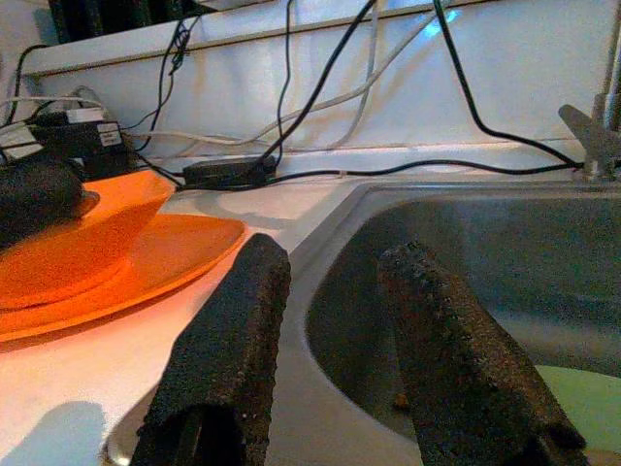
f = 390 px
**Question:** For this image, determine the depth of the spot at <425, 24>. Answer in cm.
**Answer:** Around 42.2 centimetres.

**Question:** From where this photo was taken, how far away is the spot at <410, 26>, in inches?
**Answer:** Around 18.5 inches.

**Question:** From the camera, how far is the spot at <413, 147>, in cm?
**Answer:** Around 53.2 centimetres.

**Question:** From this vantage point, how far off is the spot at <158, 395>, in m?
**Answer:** Around 0.059 metres.

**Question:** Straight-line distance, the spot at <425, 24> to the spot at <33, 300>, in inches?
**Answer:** Around 17.4 inches.

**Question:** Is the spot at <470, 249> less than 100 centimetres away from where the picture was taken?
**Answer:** Yes.

